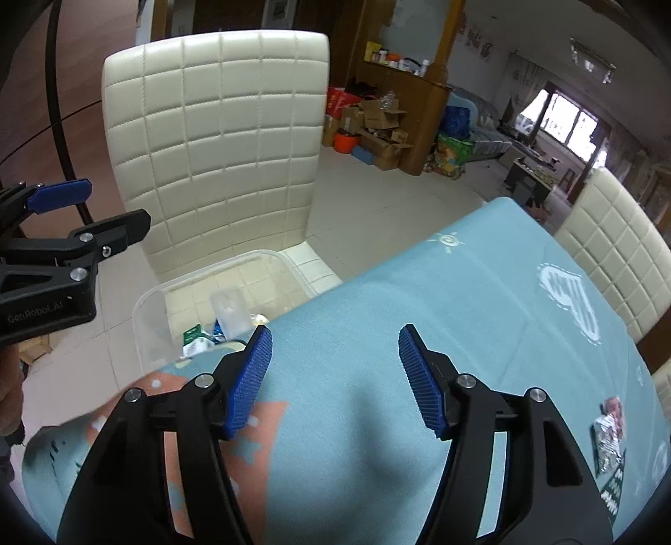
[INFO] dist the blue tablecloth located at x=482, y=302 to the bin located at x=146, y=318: 45 centimeters.
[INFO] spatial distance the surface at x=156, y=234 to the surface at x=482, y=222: 55 centimeters.
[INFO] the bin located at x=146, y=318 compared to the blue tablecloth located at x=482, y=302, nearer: The blue tablecloth.
